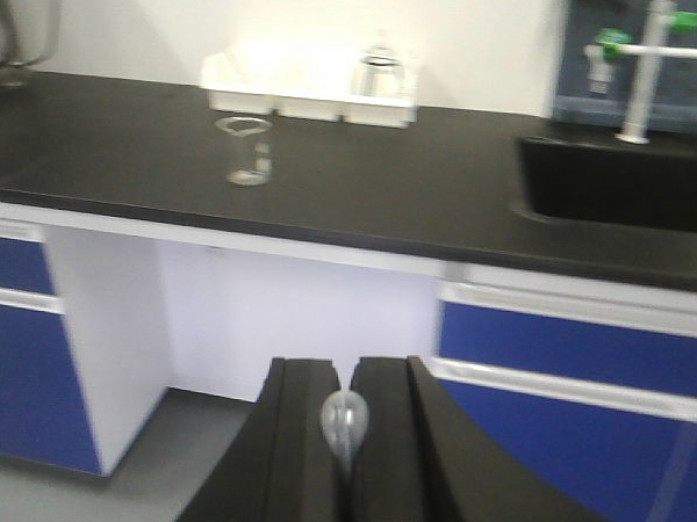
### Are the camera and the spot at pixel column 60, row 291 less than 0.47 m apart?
No.

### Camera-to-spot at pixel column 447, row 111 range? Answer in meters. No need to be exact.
The spot at pixel column 447, row 111 sits about 1.37 m away.

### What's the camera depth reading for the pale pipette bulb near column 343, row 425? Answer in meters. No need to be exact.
0.10 m or so.

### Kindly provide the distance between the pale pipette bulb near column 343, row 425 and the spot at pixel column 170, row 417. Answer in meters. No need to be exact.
They're about 1.46 m apart.

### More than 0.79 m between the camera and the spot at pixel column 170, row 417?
Yes.

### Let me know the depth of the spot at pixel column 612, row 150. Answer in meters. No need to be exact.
Close to 1.17 m.

